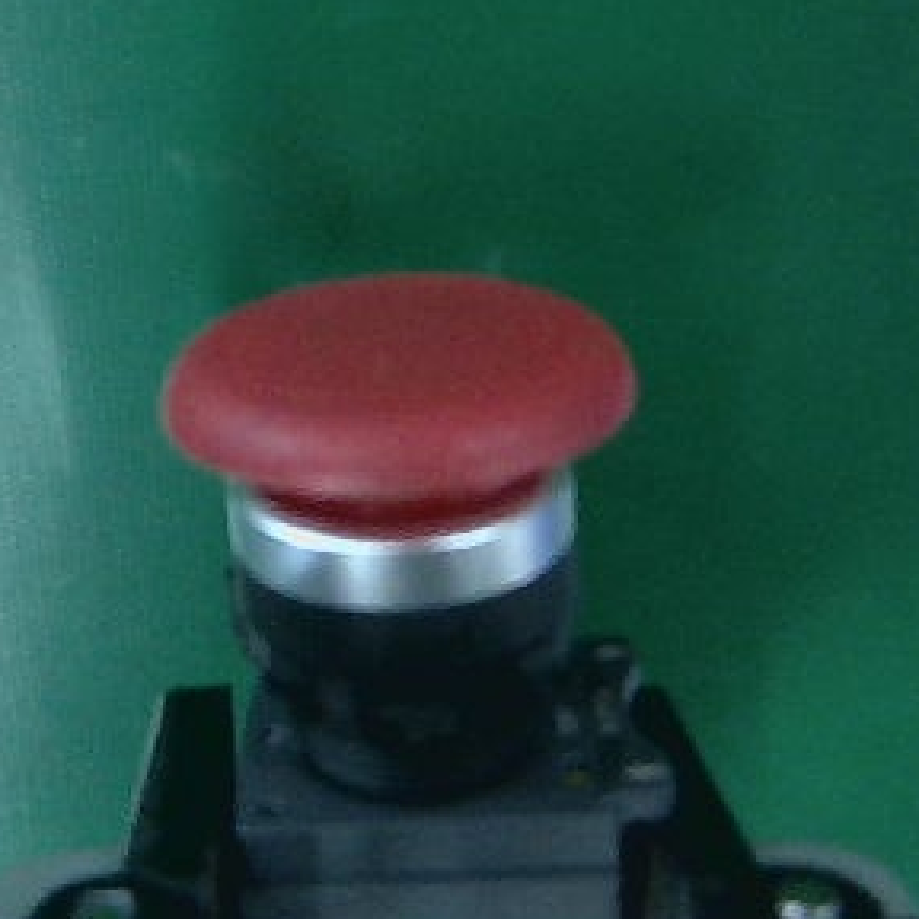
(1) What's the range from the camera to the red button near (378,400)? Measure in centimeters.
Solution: 12.8
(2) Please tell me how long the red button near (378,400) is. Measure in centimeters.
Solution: 4.2
